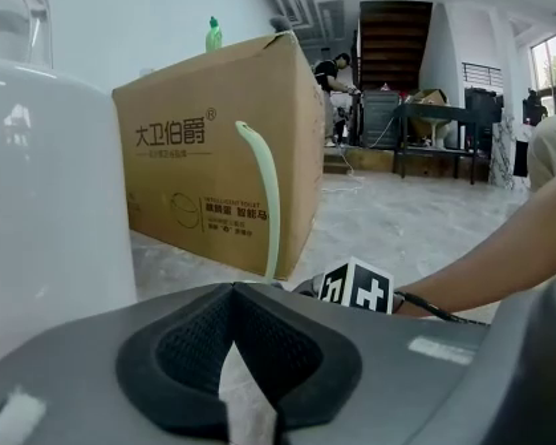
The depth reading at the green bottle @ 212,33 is 490 mm.
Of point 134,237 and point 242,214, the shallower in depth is point 242,214.
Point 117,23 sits 433 mm from the camera.
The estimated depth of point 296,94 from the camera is 411 mm.
